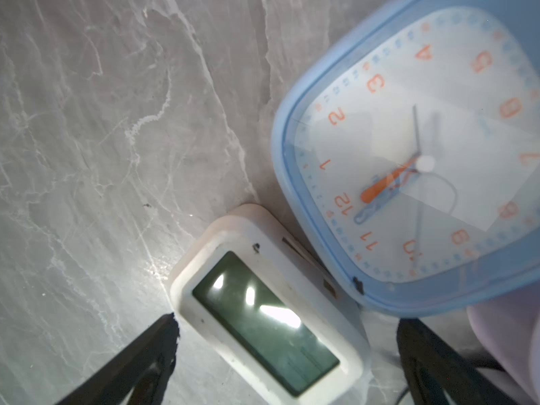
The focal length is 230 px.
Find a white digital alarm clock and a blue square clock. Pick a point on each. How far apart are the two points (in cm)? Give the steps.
White digital alarm clock: pixel (268, 313), depth: about 9.5 cm
Blue square clock: pixel (443, 157), depth: about 7.6 cm
Offset in the image plane: about 8.3 cm
Depth offset = 9.5 - 7.6 = 1.9 cm
Straight-line distance = sqrt(offset in the image plane^2 + depth offset^2) = sqrt(8.3^2 + 1.9^2) = 8.5 cm
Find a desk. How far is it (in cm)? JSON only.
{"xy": [75, 140], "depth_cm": 12.6}
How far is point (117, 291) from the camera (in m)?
0.136
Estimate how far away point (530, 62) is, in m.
0.066
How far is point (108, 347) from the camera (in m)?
0.143
